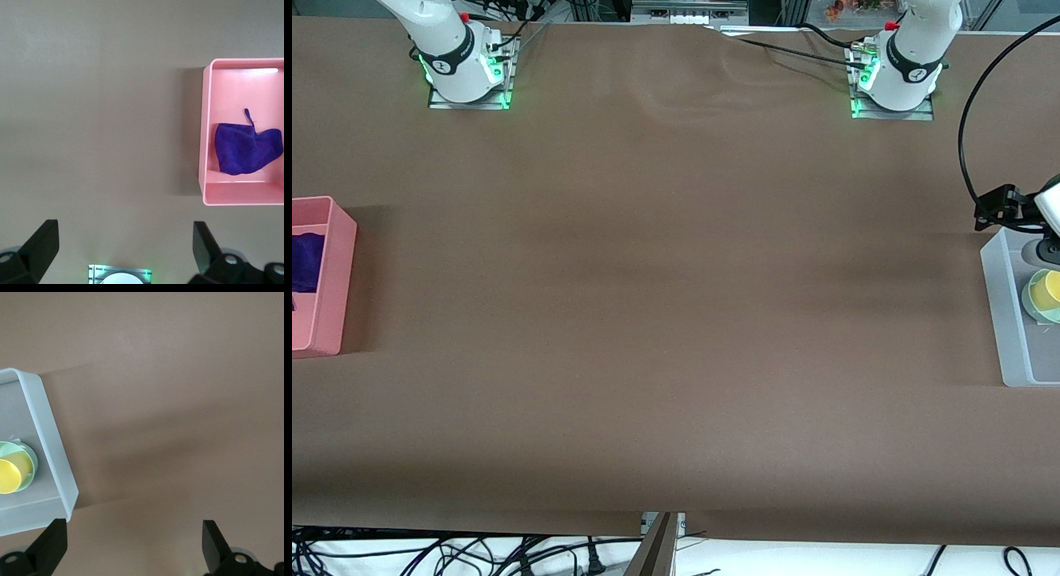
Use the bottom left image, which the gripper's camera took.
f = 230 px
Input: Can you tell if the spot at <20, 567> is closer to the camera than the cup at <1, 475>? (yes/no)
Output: yes
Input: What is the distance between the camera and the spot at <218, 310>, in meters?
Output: I'd estimate 0.487 meters.
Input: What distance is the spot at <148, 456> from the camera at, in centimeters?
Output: Depth: 57.0 centimeters.
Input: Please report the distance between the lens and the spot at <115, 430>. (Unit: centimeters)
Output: Looks like 55.4 centimeters.
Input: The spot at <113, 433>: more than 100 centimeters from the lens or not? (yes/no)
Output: no
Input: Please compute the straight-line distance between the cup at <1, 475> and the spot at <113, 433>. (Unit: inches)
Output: The distance is about 9.8 inches.
